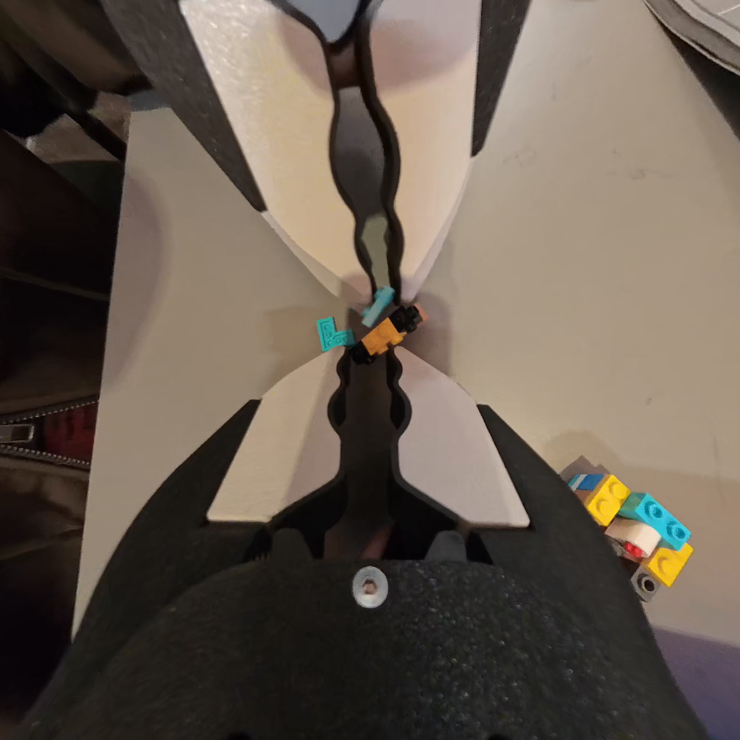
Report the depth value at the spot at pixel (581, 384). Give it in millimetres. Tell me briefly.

Somewhere near 133 mm.

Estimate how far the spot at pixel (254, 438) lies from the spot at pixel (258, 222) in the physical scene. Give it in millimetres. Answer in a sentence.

They're about 136 mm apart.

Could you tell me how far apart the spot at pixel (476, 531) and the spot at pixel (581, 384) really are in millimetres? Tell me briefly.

approx 102 mm

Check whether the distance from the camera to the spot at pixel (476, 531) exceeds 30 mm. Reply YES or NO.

YES

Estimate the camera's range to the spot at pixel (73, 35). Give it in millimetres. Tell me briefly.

157 mm.

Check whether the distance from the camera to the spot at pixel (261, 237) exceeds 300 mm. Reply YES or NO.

NO

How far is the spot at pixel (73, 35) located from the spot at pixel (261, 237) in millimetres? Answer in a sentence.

That's roughly 133 mm.

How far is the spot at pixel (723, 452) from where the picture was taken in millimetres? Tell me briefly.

Close to 121 mm.

